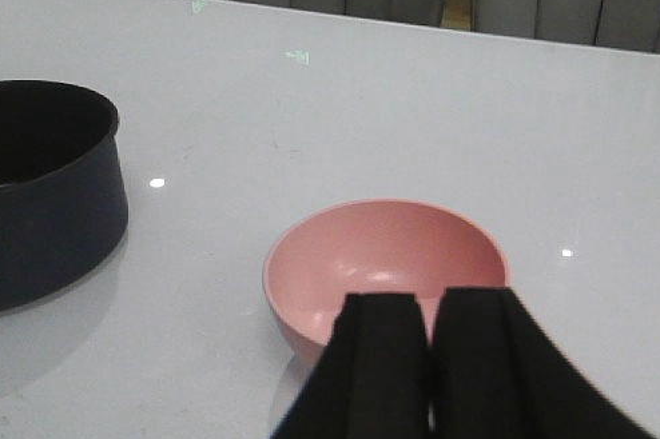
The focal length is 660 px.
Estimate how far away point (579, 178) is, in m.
0.572
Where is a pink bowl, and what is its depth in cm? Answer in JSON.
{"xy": [362, 246], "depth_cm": 41.0}
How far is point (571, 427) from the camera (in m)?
0.075
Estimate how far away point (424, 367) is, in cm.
9.3
